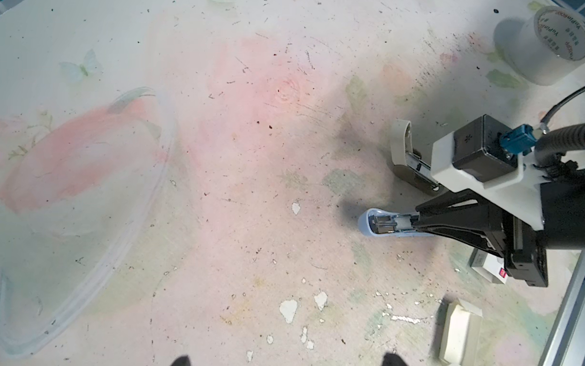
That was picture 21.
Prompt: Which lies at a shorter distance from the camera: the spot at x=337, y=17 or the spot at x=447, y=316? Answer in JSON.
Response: {"value": "spot at x=447, y=316"}

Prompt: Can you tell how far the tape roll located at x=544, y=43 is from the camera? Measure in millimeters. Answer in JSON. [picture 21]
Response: {"value_mm": 439}

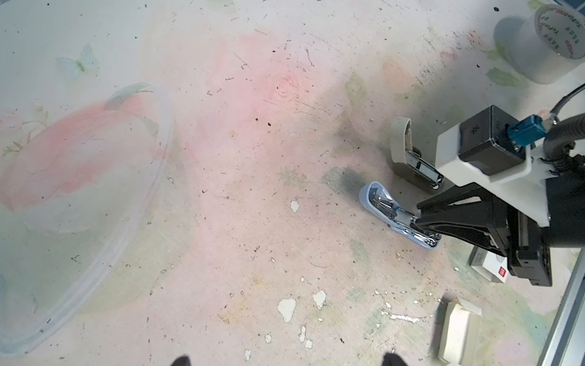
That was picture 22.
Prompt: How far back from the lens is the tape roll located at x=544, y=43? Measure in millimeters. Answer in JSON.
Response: {"value_mm": 435}

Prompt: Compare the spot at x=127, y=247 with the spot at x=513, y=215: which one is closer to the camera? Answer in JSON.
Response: {"value": "spot at x=513, y=215"}

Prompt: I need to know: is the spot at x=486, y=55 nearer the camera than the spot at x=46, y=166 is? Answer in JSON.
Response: {"value": false}

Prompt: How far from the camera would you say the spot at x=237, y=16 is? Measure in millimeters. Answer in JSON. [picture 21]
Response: {"value_mm": 424}

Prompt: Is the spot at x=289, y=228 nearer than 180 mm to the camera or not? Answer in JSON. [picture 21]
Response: {"value": false}

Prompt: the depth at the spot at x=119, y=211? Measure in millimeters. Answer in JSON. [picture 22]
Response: {"value_mm": 325}

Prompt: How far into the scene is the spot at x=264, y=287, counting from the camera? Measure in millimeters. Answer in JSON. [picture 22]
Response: {"value_mm": 328}

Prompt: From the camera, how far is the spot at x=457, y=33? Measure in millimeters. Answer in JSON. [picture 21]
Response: {"value_mm": 480}

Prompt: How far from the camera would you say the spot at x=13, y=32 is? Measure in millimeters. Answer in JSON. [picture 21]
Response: {"value_mm": 366}

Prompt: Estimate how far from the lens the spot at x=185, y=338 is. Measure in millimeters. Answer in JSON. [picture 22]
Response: {"value_mm": 303}

